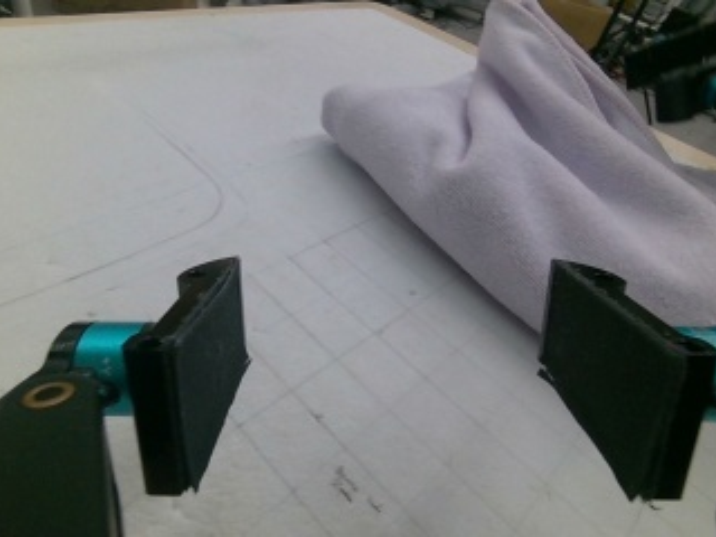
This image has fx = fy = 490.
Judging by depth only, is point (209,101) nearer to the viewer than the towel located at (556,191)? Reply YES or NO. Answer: NO
